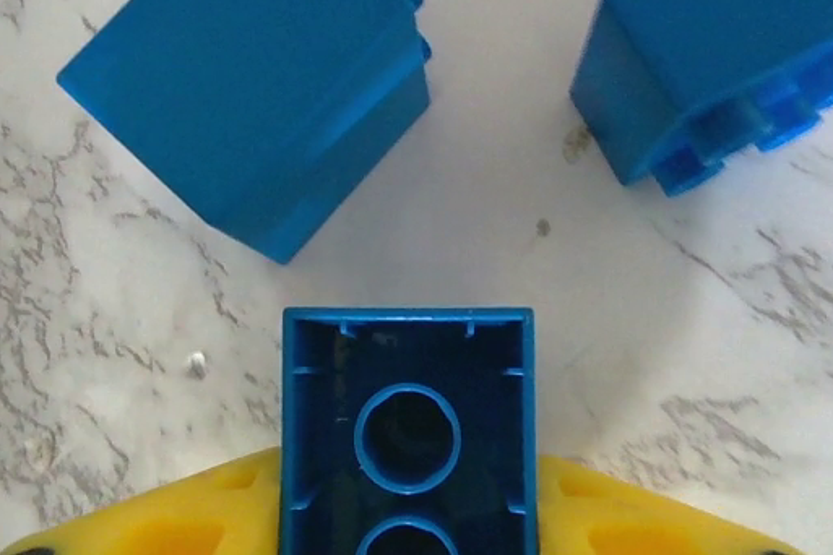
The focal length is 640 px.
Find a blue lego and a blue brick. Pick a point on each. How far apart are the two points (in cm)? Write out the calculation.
Blue lego: pixel (718, 51), depth ≈ 7.5 cm
Blue brick: pixel (408, 521), depth ≈ 7.7 cm
Offset in the image plane ≈ 6.7 cm
Depth offset = 7.7 - 7.5 = 0.2 cm
Straight-line distance = sqrt(offset in the image plane^2 + depth offset^2) = sqrt(6.7^2 + 0.2^2) = 6.7 cm
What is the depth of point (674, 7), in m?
0.077
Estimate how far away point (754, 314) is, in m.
0.099
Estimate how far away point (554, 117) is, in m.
0.109
